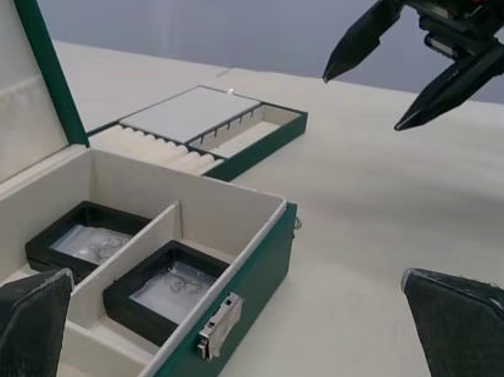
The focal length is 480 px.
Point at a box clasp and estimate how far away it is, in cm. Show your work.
Pixel: (214, 332)
Edge pixels: (202, 357), (235, 295)
Apparent span = sqrt((235 - 202)^2 + (357 - 295)^2) = 70 px
True span: about 3.3 cm
Depth = focal length * true span / apparent span = 480 * 3.3 / 70 = 22.6 cm
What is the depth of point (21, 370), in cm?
7.3
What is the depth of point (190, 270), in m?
0.314
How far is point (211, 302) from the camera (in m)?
0.229
